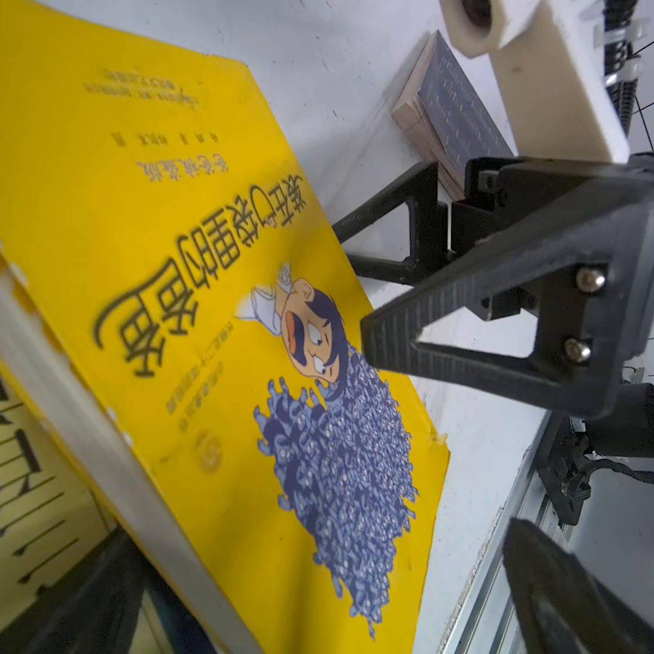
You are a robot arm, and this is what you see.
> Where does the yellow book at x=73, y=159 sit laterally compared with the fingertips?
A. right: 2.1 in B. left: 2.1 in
B
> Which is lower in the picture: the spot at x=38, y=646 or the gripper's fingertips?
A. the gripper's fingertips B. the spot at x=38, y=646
B
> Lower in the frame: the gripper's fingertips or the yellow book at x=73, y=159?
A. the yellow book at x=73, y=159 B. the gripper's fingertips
B
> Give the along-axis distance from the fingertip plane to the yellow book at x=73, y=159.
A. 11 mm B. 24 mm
B
